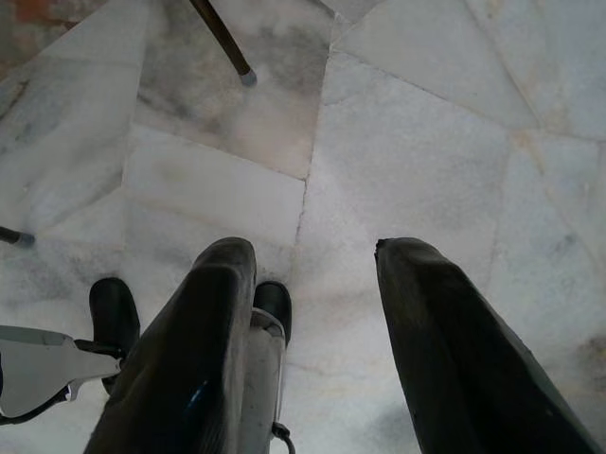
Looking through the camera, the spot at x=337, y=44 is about 64.1 cm away.
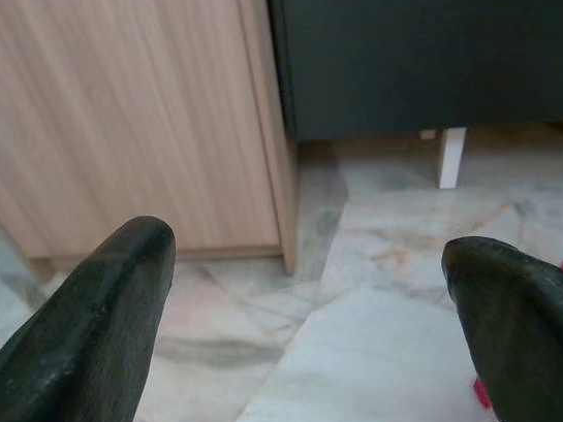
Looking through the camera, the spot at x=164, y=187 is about 72.8 cm away.
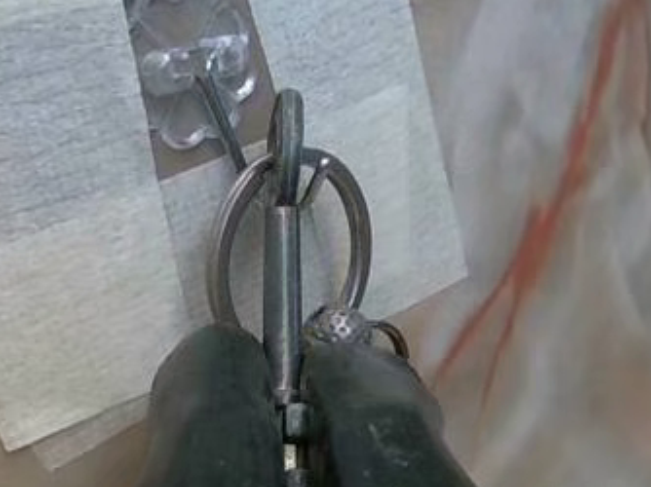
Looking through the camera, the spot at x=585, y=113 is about 18.6 cm away.
